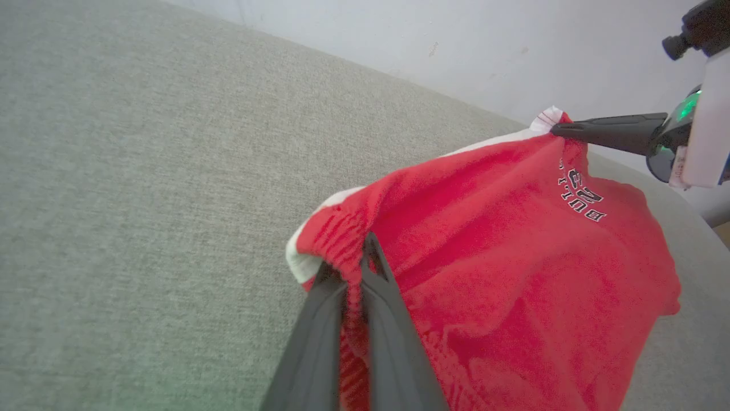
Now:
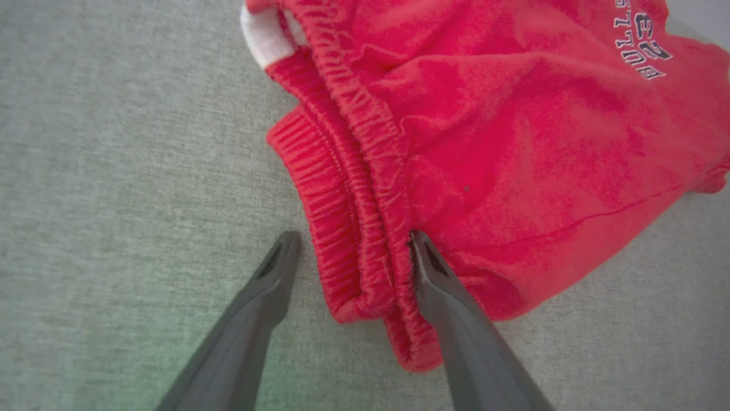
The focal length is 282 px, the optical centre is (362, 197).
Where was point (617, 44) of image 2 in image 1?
[563, 197]
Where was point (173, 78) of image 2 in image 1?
[212, 285]
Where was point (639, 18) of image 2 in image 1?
[571, 174]
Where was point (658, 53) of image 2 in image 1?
[592, 197]
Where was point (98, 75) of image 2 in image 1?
[139, 288]
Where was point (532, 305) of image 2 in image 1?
out of view
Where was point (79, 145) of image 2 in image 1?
[117, 369]
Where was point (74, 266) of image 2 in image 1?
out of view
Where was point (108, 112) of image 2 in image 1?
[148, 329]
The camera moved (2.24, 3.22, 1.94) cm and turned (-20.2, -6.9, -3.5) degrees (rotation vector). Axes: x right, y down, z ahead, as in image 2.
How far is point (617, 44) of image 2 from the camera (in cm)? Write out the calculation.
Same point in image 1: (563, 197)
Lens distortion: too large to triangulate
Depth by eye ≈ 16.2 cm
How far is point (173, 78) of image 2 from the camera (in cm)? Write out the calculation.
Same point in image 1: (212, 285)
Lens distortion: small
Corrected for the turn = (212, 285) rotated by (20.2, 6.9, 3.5) degrees = (256, 174)
Shift in y = 174 - 78 = 96 px
Pixels from centre = 174 - 197 = -23 px
Depth = (focal length × move down - pixels from centre × move ahead) / shift = (282 × 3.22 - (-23) × 1.94) / 96 = (908.04 - (-44.62)) / 96 = 952.66 / 96 = 9.9 cm
